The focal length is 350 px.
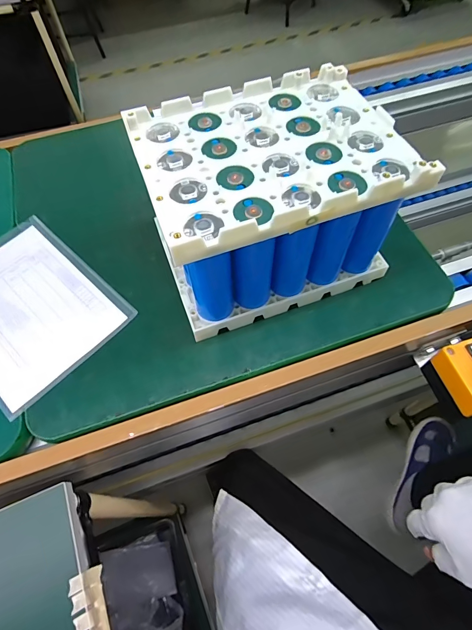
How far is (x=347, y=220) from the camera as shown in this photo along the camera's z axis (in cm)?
31.6

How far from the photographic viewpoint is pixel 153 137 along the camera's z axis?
33.5 cm

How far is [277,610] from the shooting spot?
364 mm

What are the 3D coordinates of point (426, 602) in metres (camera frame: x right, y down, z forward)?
(0.202, 0.305, 0.377)

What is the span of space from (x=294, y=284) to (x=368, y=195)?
0.412 ft

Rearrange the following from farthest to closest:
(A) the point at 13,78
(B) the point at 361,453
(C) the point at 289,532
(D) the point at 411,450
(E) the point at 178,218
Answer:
(A) the point at 13,78
(B) the point at 361,453
(D) the point at 411,450
(C) the point at 289,532
(E) the point at 178,218

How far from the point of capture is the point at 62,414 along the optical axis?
355mm

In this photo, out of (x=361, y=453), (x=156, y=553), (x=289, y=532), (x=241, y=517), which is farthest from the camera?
(x=361, y=453)

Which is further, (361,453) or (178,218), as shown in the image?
(361,453)

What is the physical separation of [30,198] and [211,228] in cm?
37.6

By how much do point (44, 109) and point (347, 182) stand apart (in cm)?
189.7

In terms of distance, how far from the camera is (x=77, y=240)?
46.7 centimetres

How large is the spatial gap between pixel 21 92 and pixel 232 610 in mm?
2060

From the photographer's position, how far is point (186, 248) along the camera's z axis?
10.16 inches

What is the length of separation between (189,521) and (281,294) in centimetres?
91.7

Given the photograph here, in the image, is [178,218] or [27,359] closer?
[178,218]

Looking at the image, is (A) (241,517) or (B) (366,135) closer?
(B) (366,135)

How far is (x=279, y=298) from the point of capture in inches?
15.38

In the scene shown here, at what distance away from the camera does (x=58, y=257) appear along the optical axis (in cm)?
45.3

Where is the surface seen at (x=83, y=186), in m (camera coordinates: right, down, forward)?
(-0.228, -0.192, 0.526)

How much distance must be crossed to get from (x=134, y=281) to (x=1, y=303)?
16.2 cm

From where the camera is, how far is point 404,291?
1.384 ft

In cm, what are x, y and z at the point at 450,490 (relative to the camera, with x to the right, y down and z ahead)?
(21.5, 17.5, 35.6)
